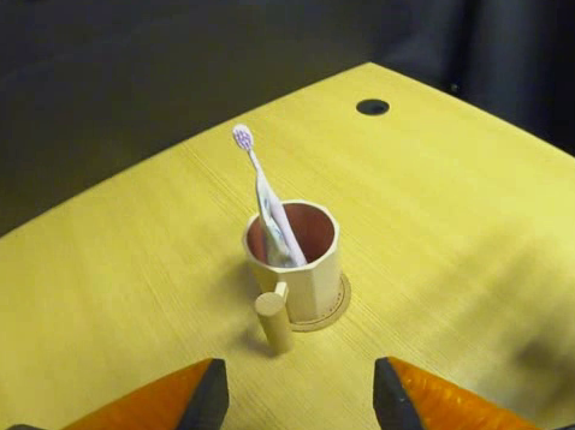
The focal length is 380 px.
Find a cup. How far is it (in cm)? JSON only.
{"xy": [301, 299], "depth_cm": 31.5}
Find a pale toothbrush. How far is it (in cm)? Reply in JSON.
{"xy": [285, 255], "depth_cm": 28.4}
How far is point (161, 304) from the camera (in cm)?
37.6
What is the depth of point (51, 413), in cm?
26.7
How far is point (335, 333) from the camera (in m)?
0.342
